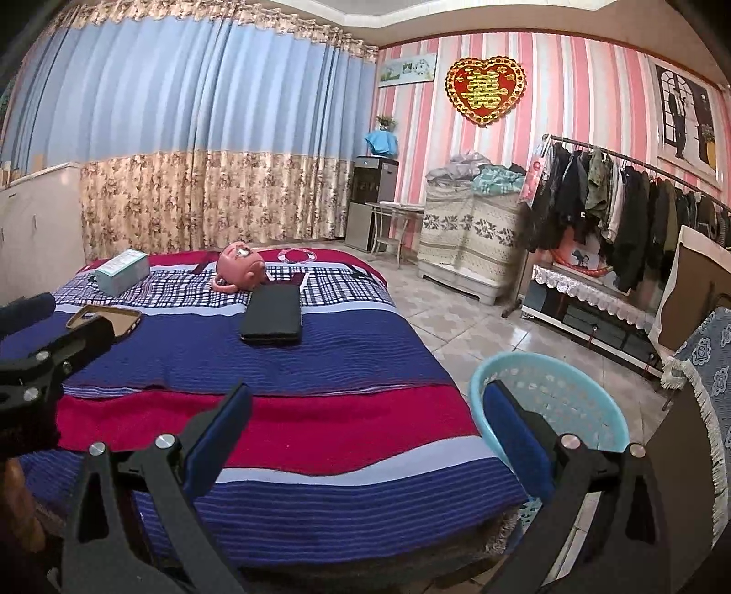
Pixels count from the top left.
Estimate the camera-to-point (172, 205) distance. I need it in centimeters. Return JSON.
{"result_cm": 188}
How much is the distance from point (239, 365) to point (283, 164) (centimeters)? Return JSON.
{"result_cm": 267}
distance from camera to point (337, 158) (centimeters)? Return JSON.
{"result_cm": 278}
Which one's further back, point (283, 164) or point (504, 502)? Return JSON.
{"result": "point (283, 164)"}
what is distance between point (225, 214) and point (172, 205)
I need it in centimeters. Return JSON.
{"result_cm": 54}
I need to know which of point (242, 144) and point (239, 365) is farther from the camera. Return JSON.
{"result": "point (242, 144)"}
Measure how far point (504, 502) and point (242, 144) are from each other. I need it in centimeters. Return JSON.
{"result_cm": 278}
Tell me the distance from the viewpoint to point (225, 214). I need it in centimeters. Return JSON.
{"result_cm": 229}
